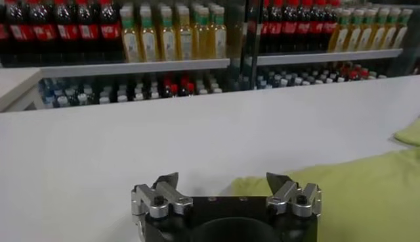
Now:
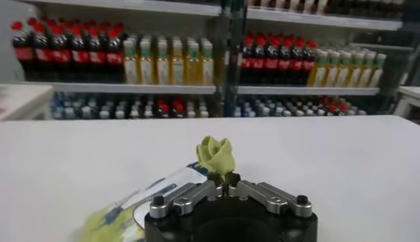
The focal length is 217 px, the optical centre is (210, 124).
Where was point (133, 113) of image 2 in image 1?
[138, 97]
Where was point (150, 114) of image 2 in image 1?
[157, 96]
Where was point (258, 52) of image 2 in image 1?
[275, 15]
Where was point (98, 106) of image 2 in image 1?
[94, 93]
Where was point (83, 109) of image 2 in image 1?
[79, 97]
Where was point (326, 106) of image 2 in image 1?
[345, 74]
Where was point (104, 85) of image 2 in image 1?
[102, 65]
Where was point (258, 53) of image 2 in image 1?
[275, 16]
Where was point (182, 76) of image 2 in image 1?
[191, 49]
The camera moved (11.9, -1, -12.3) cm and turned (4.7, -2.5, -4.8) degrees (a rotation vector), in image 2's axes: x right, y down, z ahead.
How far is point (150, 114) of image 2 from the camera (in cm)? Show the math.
In image 1: (157, 96)
Lens distortion: small
Without the rotation = (157, 96) rotated by (-4.7, 2.5, 4.8) degrees = (169, 110)
Disparity in x = 169 − 150 = 19 px
Pixels from centre = 169 − 210 = -41 px
Depth = (focal length × move right − pixels from centre × move ahead) ÷ disparity = (217 × 11.9 − (-41) × (-12.3)) ÷ 19 = (2582.3 − 504.3) ÷ 19 = 2078 ÷ 19 = 109.4 cm
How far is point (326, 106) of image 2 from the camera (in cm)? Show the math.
In image 1: (345, 74)
Lens distortion: small
Without the rotation = (345, 74) rotated by (-4.7, 2.5, 4.8) degrees = (360, 103)
Disparity in x = 360 − 326 = 34 px
Pixels from centre = 360 − 210 = 150 px
Depth = (focal length × move right − pixels from centre × move ahead) ÷ disparity = (217 × 11.9 − 150 × (-12.3)) ÷ 34 = (2582.3 − (-1845)) ÷ 34 = 4427.3 ÷ 34 = 130.2 cm
